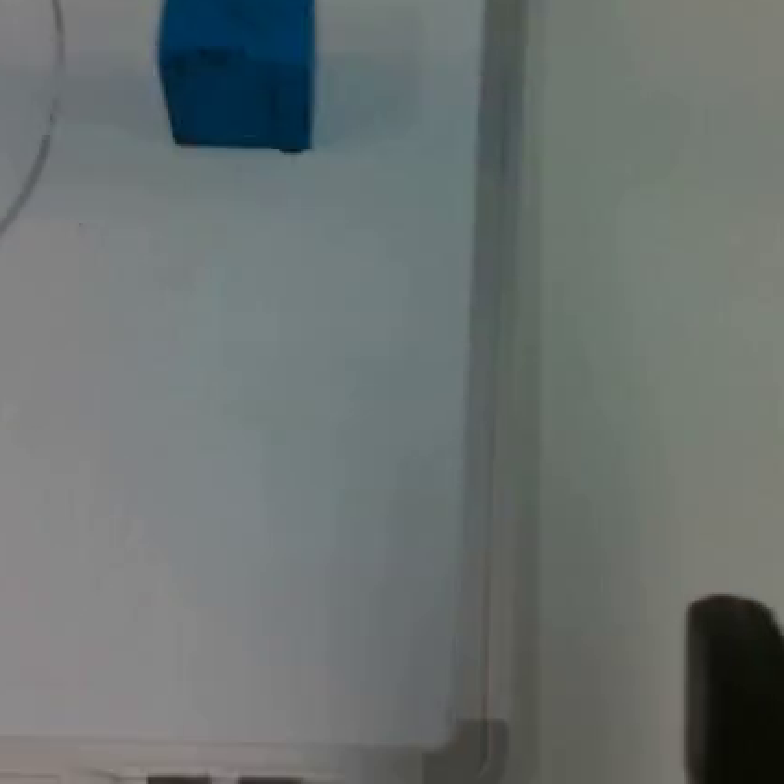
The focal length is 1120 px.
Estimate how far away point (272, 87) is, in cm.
38.3
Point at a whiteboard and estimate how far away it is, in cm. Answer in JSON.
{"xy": [183, 414], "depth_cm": 36.5}
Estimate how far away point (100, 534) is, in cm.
34.6
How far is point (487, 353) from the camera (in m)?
0.384
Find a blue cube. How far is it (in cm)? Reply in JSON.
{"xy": [237, 54], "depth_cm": 37.1}
